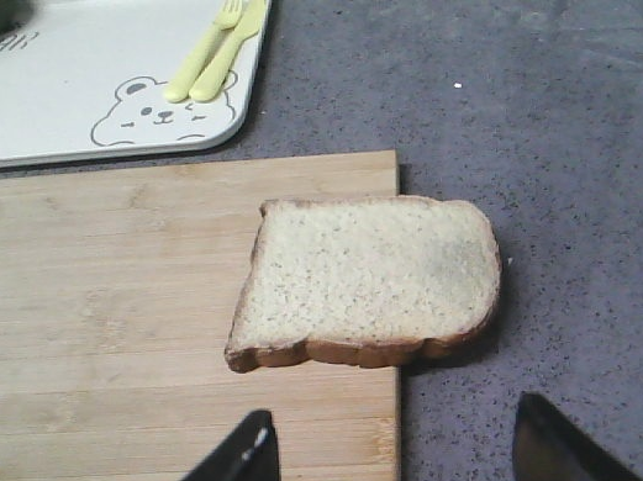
> How wide should I open the fingers to get around the top bread slice located at column 372, row 283? No need to be exact.
14 centimetres
> Tell which is farther away: the top bread slice located at column 372, row 283 or the white tray located at column 87, row 67.
the white tray
